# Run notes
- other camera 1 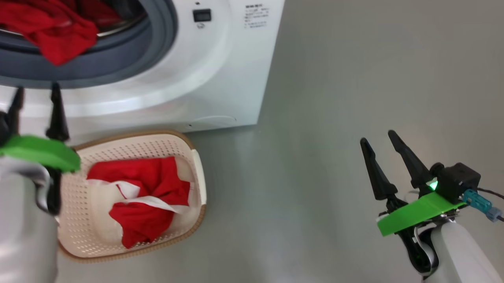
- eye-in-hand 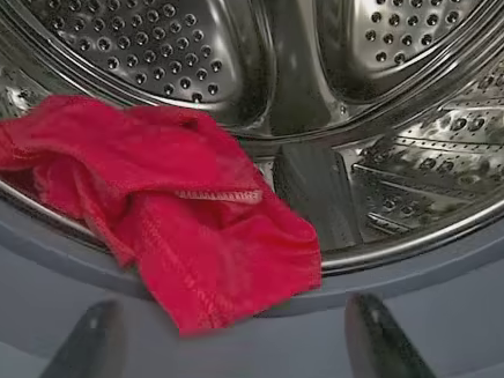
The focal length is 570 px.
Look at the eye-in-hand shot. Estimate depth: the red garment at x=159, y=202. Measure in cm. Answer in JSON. {"answer_cm": 20.1}
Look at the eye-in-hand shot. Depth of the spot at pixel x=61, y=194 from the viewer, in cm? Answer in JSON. {"answer_cm": 20.5}
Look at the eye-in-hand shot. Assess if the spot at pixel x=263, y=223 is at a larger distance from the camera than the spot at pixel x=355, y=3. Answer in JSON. {"answer": false}
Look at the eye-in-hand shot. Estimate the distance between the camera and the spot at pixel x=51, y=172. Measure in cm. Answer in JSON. {"answer_cm": 20.7}
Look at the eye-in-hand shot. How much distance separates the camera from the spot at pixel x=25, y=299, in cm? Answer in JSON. {"answer_cm": 17.7}
